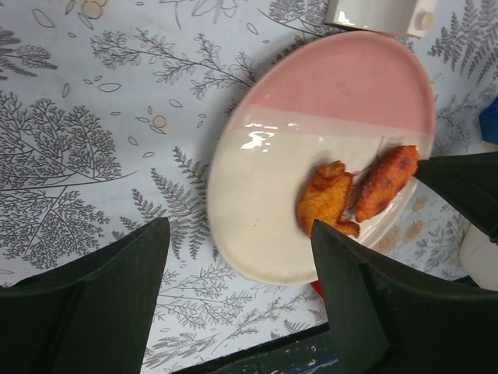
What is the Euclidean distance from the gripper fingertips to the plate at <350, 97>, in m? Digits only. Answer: 0.137
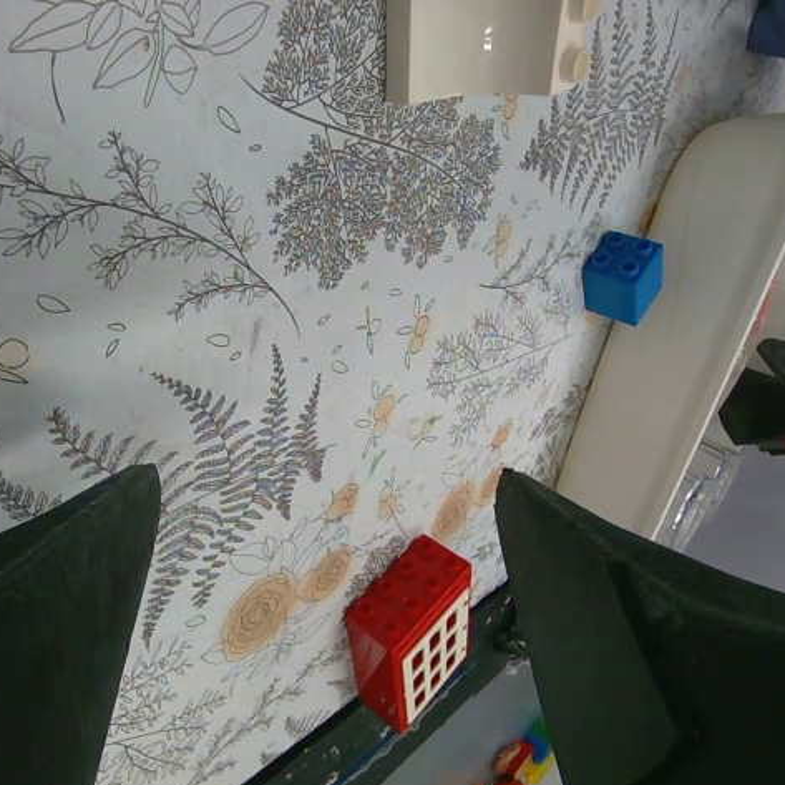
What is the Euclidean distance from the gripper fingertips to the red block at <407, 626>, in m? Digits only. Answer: 0.187
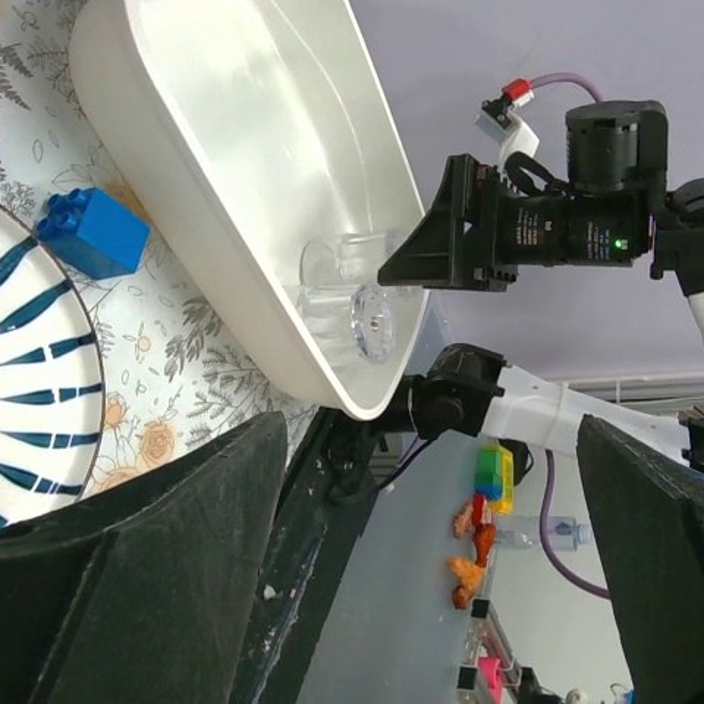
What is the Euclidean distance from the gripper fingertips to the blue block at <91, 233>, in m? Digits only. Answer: 0.248
